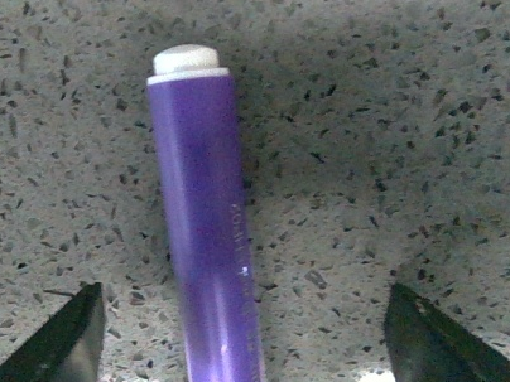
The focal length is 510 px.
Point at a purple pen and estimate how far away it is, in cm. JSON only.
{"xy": [191, 91], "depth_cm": 9.0}
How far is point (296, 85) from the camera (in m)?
0.098
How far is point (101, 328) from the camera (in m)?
0.103
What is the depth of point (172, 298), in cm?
11.0
